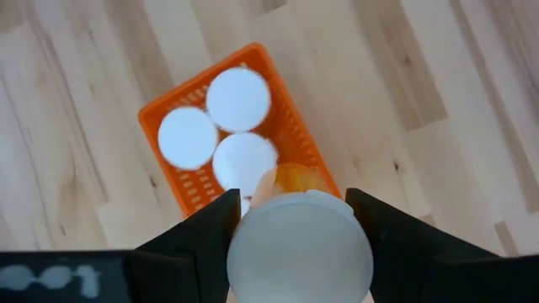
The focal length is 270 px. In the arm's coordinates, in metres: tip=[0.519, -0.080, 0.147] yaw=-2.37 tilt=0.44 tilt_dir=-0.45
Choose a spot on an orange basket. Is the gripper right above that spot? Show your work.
Orange basket: at (197, 189)
Where the gripper would land: (296, 202)
Gap right in the picture ≈ -0.090 m
Gap up in the picture ≈ -0.004 m
Picture right, in the arm's axes = (cos(yaw), sin(yaw)) = (cos(-2.37), sin(-2.37)) = (-0.717, -0.697)
Picture up, in the arm's axes = (-sin(yaw), cos(yaw)) = (0.697, -0.717)
Move = gap right × picture right + gap up × picture up = -0.090 × (-0.717, -0.697) + (-0.004) × (0.697, -0.717) = (0.062, 0.066) m
Target = tip + move = (0.519, -0.080) + (0.062, 0.066) = (0.581, -0.014) m
Distance to move = √(0.062² + 0.066²) = 0.091 m
Lined up (within 0.02 m)? 0.091 ≥ 0.02, so no
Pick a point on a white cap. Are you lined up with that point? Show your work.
White cap: at (188, 138)
Where the gripper would land: (296, 202)
Gap right in the picture ≈ -0.083 m
Gap up in the picture ≈ 0.036 m
Picture right, in the arm's axes = (cos(yaw), sin(yaw)) = (cos(-2.37), sin(-2.37)) = (-0.717, -0.697)
Picture up, in the arm's axes = (-sin(yaw), cos(yaw)) = (0.697, -0.717)
Move = gap right × picture right + gap up × picture up = -0.083 × (-0.717, -0.697) + 0.036 × (0.697, -0.717) = (0.085, 0.032) m
Target = tip + move = (0.519, -0.080) + (0.085, 0.032) = (0.604, -0.048) m
Distance to move = √(0.085² + 0.032²) = 0.091 m
Lined up (within 0.02 m)? 0.091 ≥ 0.02, so no
